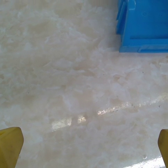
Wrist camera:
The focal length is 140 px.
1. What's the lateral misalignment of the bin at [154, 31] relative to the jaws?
right by 15.7 centimeters
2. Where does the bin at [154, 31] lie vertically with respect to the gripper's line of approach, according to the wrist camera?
up by 4.3 centimeters
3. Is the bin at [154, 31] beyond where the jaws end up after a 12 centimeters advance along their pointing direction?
yes
